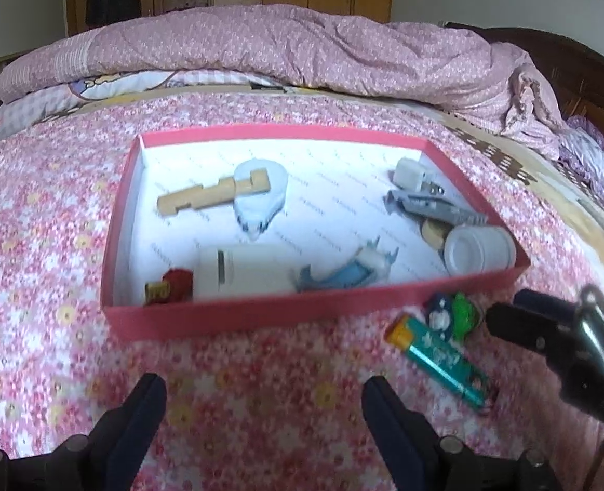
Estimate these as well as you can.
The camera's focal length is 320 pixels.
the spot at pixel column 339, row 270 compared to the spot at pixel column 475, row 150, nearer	spot at pixel column 339, row 270
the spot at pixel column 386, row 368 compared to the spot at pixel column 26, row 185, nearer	spot at pixel column 386, row 368
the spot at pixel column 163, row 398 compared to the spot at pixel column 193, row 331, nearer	spot at pixel column 163, row 398
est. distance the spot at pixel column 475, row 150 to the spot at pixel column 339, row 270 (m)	0.429
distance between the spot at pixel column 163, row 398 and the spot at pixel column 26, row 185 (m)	0.254
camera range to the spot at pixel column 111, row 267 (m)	0.138
